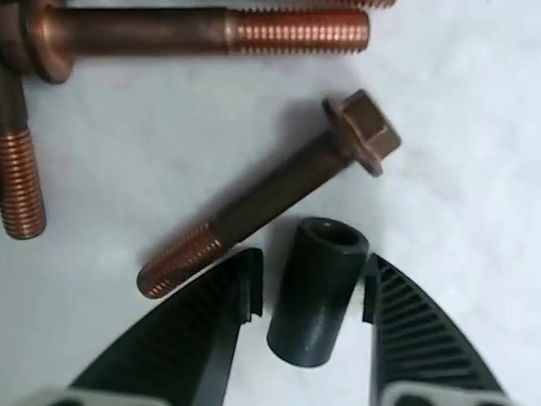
Q: Which lies at a shorter distance from the camera: the spot at (322, 394) or the black sleeve near (318, 293)?
A: The black sleeve near (318, 293)
Q: I'm trying to figure out if the loose bolt near (274, 195) or the spot at (91, 400) is closer to the camera. Which?
A: The spot at (91, 400)
Q: please estimate depth for the spot at (268, 148)
A: About 12.0 cm
Q: Along the viewing direction, how far away is the spot at (388, 219)?
A: About 12.6 cm
Q: Work out how far the spot at (490, 307) is from the camera's viewpoint.
A: About 13.8 cm
Q: Depth reading at the spot at (204, 175)?
A: About 12.5 cm
